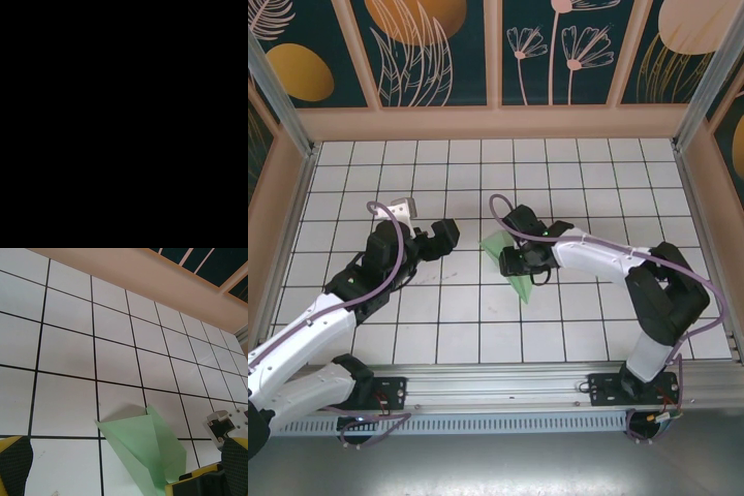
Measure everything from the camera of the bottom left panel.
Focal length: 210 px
From the wrist camera, does the plane seen at (143, 445) show up left or right of the gripper? Reply in plain English. Answer: Confirmed: right.
